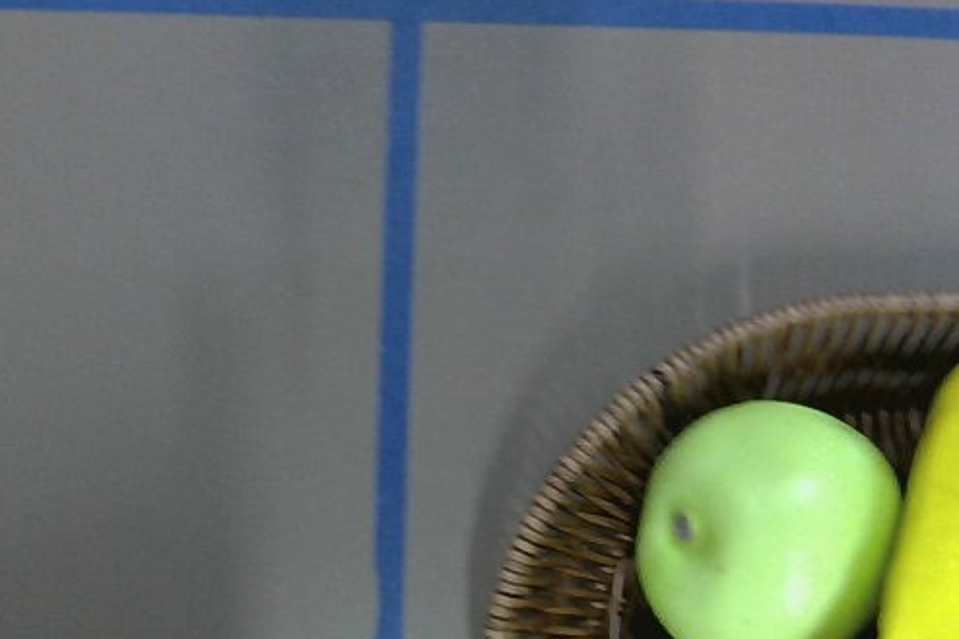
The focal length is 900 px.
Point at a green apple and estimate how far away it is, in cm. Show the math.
Pixel: (771, 502)
Endpoints: (644, 509), (883, 567)
Apparent span = √((883 − 644)² + (567 − 509)²) = 246 px
Real span ≈ 6.2 cm
Depth = focal length × real span / apparent span = 900 × 6.2 / 246 = 22.7 cm
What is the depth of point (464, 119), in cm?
29.0
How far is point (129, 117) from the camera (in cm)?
27.7
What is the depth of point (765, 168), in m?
0.30
